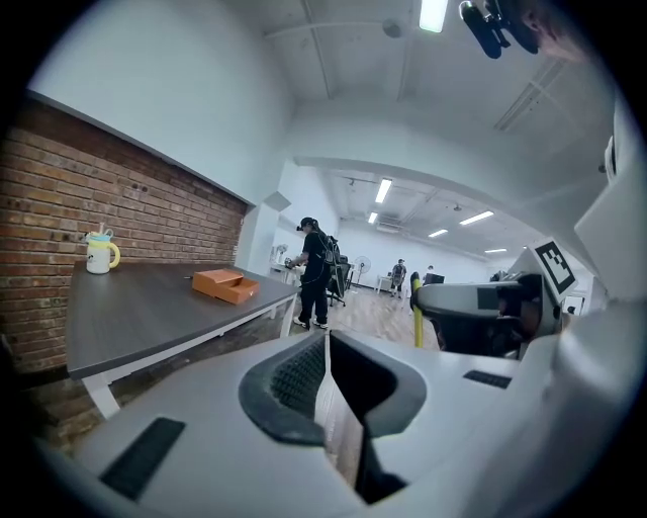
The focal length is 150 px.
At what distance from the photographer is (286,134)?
1.70 meters

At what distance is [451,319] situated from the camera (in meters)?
0.11

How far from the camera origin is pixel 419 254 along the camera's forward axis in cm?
473.4

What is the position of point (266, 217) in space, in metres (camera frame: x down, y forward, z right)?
(-0.486, 1.738, -0.700)

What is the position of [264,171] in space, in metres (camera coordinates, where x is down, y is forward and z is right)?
(-0.995, 1.563, -0.696)

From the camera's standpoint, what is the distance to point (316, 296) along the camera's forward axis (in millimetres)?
2055

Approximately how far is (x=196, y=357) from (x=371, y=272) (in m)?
4.90

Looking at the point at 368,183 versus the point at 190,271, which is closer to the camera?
the point at 190,271

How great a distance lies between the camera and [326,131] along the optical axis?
1599 millimetres

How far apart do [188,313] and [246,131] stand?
1.56 meters

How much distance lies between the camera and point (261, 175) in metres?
1.53

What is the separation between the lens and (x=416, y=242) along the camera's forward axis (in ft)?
15.65

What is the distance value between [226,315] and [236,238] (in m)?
1.34

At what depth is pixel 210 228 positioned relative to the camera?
1214 millimetres

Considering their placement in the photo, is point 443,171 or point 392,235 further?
point 392,235

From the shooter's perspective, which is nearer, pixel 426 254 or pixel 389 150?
pixel 389 150

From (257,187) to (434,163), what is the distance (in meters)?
2.02

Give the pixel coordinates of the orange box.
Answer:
(224, 284)
